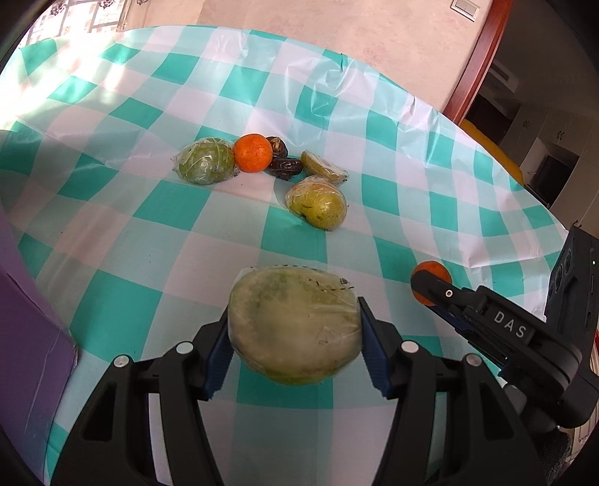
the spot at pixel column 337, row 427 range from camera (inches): 4.0
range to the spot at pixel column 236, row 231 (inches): 7.1
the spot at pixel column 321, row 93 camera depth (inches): 10.8
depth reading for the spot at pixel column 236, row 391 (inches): 4.1
